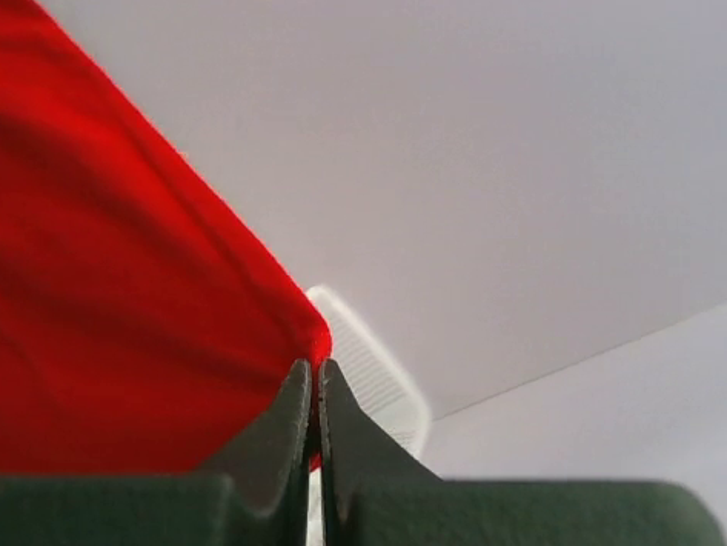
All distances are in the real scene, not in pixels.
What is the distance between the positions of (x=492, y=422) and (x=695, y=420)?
27.7cm

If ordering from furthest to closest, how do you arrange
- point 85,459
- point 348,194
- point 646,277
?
point 348,194 → point 646,277 → point 85,459

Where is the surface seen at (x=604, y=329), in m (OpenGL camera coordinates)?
(0.294, -0.070, -0.756)

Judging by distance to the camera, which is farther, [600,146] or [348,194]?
[348,194]

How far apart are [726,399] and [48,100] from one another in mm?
608

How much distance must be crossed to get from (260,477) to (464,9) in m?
0.666

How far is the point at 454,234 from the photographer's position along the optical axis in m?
0.774

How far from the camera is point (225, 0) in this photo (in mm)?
746

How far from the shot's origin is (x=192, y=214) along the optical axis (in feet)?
0.688

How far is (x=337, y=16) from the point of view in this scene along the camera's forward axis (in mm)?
706

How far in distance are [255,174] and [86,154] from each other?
25.27 inches

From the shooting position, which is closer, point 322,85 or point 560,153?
point 560,153

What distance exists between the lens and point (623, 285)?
72.3 cm

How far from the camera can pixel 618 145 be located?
2.160 feet

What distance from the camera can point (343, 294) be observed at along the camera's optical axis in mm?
858

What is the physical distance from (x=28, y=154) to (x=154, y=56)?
0.679m

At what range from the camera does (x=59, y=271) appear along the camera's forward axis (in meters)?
0.210

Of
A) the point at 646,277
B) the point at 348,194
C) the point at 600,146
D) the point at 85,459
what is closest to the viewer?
the point at 85,459

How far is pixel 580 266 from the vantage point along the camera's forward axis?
2.404ft

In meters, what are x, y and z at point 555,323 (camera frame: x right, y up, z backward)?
(0.241, -0.065, -0.777)

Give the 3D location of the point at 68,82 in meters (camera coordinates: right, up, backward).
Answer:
(-0.110, 0.071, -0.218)

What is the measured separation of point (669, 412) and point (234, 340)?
54.6 cm

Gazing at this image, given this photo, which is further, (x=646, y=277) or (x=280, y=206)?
(x=280, y=206)
